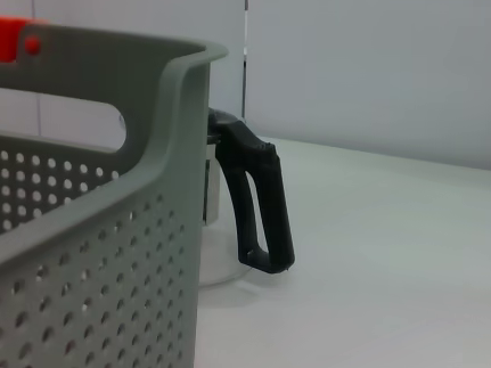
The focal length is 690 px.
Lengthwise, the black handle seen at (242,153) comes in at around 4.4 inches.
